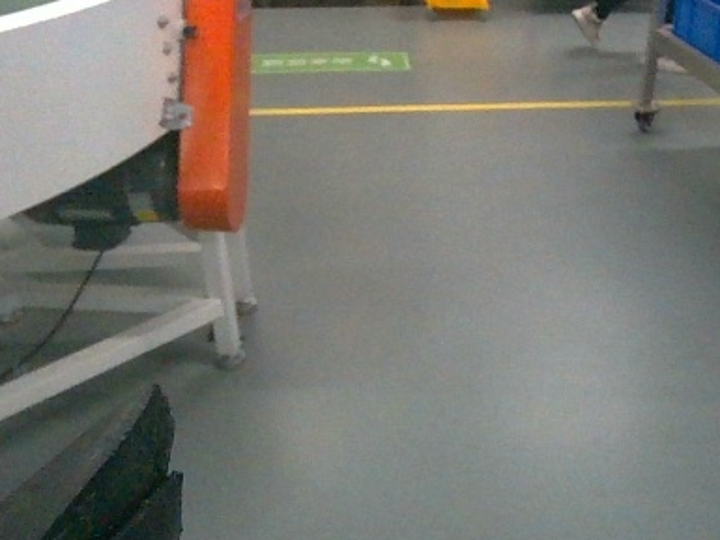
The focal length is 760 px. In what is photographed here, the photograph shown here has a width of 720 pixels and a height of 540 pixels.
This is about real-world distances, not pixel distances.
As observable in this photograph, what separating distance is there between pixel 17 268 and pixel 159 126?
696 millimetres

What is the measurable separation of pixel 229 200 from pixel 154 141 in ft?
0.513

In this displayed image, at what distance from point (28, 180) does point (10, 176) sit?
2.6 centimetres

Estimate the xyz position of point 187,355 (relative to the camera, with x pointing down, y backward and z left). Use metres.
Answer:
(0.191, -1.736, 0.381)

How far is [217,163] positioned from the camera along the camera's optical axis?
1.281 meters

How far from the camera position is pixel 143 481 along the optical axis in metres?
0.092

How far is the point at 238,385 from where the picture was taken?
1646mm

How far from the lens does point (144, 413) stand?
0.303 feet

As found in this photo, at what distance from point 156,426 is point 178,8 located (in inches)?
49.91

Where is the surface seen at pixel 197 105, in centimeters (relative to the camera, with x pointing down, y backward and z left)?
(-27.6, -128.0, 27.0)

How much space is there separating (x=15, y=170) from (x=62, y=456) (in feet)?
3.379

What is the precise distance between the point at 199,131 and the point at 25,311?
2.630 ft

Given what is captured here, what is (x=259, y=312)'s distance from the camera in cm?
186.9

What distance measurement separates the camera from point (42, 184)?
41.49 inches

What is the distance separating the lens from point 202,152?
1283 mm

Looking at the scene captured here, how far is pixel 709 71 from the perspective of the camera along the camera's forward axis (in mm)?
2219

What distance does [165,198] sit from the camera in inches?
51.54

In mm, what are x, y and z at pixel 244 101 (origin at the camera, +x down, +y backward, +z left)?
(-300, -1356, 204)
